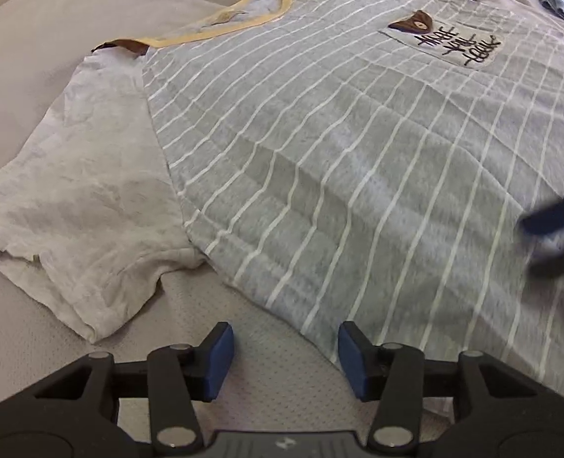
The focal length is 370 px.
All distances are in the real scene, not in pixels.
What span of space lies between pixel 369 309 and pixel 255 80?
183 millimetres

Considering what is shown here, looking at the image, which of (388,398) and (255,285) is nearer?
(388,398)

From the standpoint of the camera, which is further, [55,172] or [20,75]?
[20,75]

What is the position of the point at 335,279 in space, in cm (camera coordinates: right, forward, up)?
(2.4, 15.9, -2.2)

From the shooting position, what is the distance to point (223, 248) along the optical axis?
17.3 cm

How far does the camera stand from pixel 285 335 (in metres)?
0.150

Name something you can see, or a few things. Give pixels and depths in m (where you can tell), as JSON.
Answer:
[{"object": "striped T-shirt", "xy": [342, 163]}, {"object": "short sleeve", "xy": [60, 202], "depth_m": 0.201}, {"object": "yellow band", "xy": [239, 25]}]

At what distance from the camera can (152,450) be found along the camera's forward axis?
0.055 m

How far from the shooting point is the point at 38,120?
26.0 cm

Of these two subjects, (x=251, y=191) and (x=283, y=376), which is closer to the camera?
(x=283, y=376)

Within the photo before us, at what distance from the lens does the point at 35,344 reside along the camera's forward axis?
0.499ft

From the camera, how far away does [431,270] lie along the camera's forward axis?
0.146m

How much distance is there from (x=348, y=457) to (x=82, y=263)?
0.567 ft

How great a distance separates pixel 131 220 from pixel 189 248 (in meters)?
0.043

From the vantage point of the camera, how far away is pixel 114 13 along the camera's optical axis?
0.376 meters

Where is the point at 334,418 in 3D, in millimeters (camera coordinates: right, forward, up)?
(20, 128, -74)

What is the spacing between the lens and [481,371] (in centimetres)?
7.8

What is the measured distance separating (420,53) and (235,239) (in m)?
0.222
